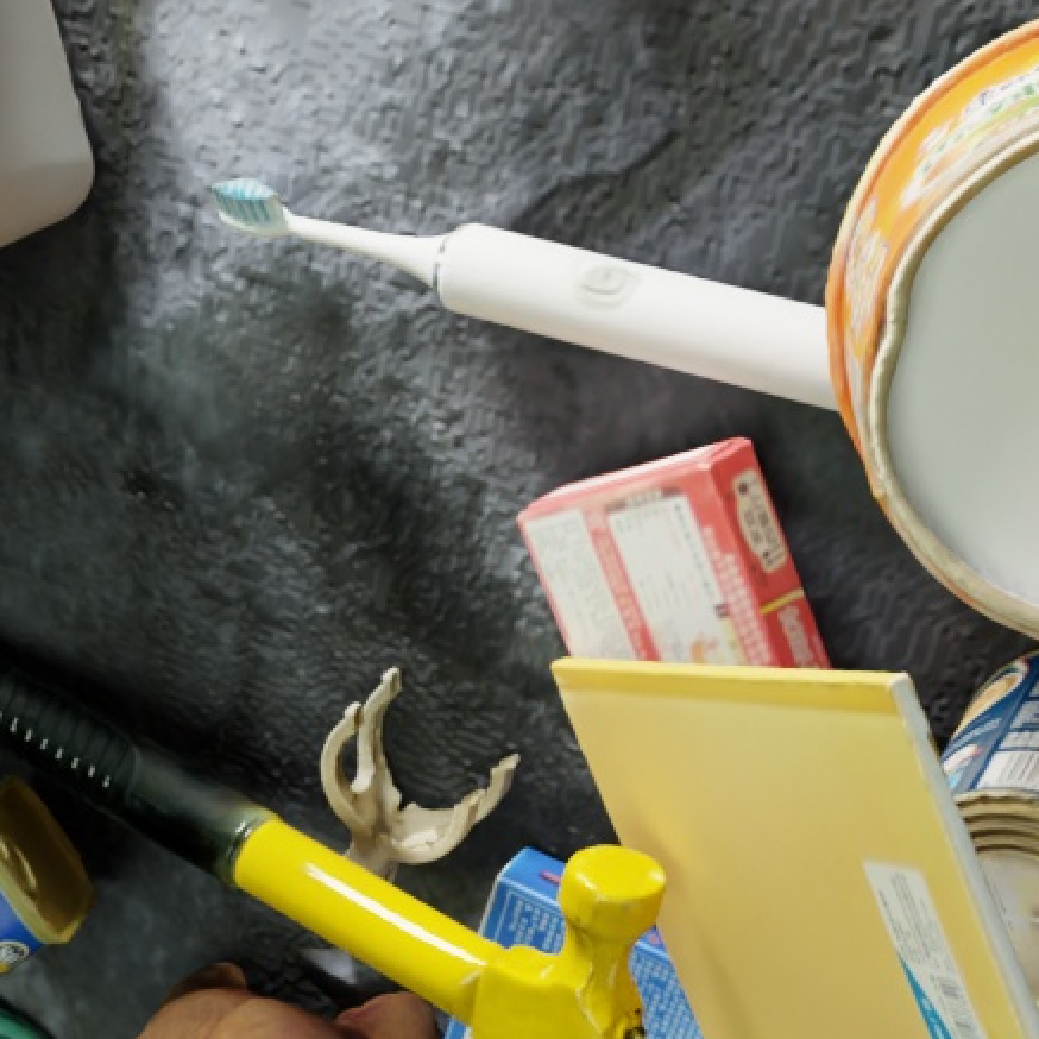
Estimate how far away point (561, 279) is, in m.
0.616
